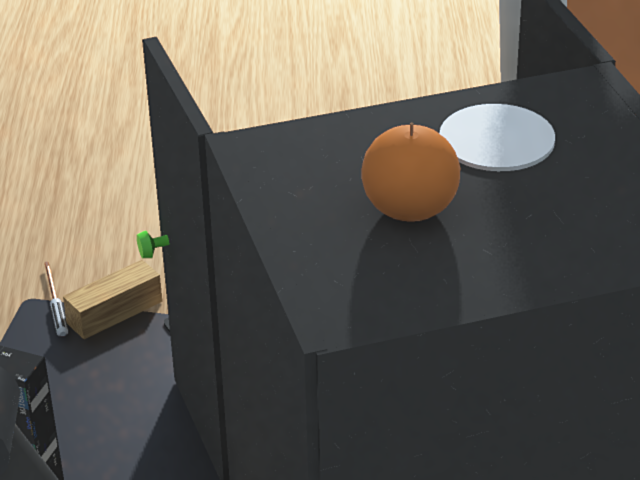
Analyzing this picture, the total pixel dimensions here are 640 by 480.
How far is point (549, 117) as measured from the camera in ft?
4.505

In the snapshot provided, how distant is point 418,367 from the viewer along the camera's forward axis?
3.849 ft

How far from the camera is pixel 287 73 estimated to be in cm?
223.9

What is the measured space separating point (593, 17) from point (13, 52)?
1.177 m

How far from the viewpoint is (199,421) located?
1.653 metres

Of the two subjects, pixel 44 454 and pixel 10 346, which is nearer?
pixel 44 454

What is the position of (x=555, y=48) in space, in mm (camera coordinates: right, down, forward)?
(219, -178, 1533)

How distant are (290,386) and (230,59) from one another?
1124mm

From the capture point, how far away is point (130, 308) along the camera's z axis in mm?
1820

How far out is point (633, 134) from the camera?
1350 mm

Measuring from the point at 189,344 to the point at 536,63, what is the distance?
1.417ft

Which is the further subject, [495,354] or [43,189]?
[43,189]

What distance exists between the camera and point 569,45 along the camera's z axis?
1.501 meters

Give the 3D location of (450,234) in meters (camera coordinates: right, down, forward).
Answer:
(0.099, -0.004, 1.246)

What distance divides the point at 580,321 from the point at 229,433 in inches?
18.12

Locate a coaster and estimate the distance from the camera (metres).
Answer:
(498, 137), 1.343 metres

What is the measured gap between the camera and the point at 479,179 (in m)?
1.303
